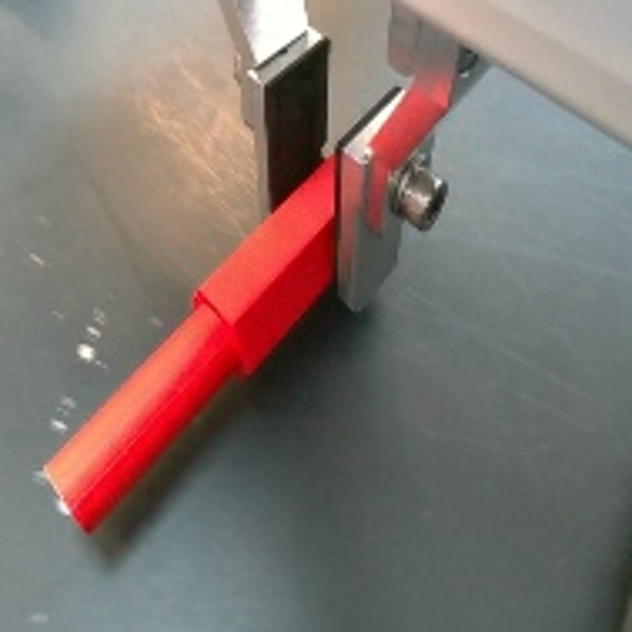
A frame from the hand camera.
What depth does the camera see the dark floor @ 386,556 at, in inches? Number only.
4.8
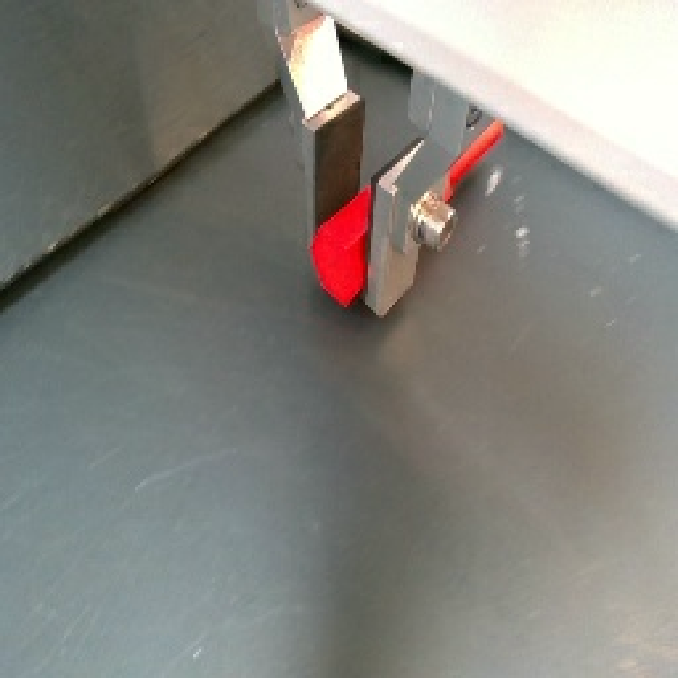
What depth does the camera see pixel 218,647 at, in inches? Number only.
3.9
